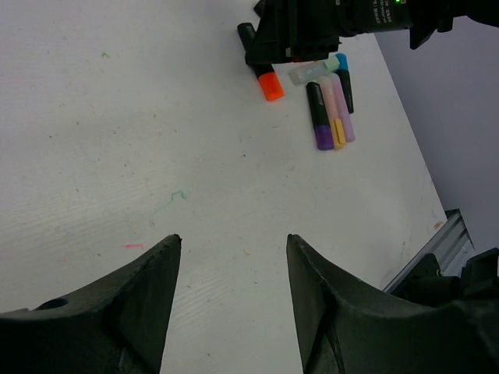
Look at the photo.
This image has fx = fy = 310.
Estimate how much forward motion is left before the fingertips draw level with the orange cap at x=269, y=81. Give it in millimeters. 282 mm.
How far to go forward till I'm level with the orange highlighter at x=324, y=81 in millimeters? 356 mm.
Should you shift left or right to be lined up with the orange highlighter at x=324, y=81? Right.
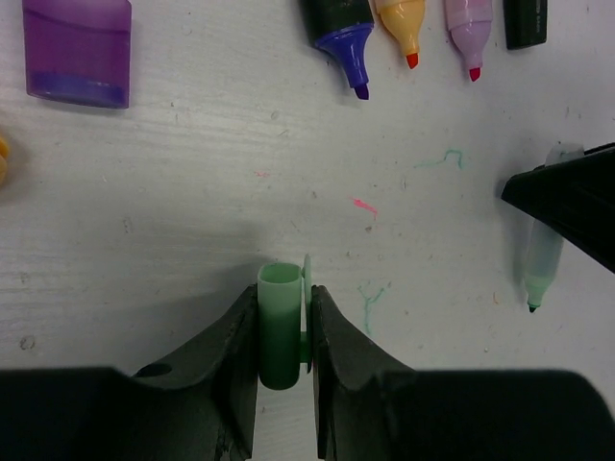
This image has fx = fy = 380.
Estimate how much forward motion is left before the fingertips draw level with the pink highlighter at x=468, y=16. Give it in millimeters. 111 mm.
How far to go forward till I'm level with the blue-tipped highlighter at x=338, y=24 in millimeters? 68 mm.
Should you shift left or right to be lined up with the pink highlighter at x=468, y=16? Right.
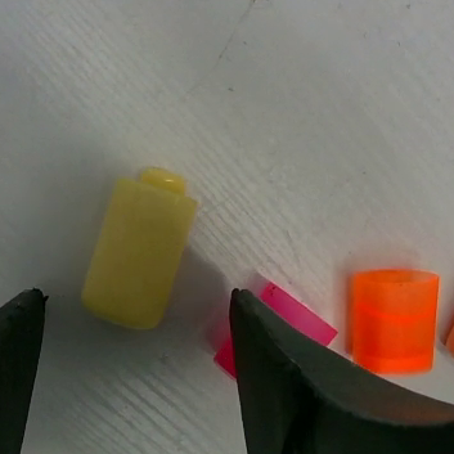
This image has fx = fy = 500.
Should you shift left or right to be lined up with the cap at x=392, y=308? Right.
